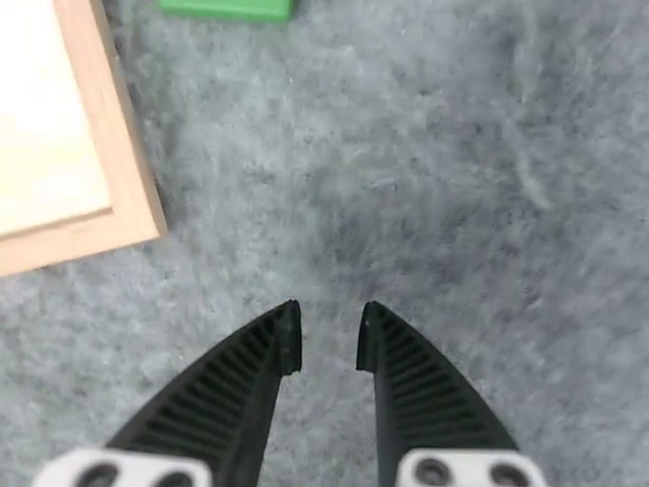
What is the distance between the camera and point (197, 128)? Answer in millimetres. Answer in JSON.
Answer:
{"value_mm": 140}
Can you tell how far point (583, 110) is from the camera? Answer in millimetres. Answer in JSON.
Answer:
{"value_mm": 139}
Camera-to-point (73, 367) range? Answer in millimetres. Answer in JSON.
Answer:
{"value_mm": 148}
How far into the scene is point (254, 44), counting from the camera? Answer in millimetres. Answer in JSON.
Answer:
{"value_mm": 137}
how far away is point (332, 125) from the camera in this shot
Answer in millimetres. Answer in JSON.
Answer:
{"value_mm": 140}
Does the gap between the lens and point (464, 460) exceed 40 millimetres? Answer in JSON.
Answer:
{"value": true}
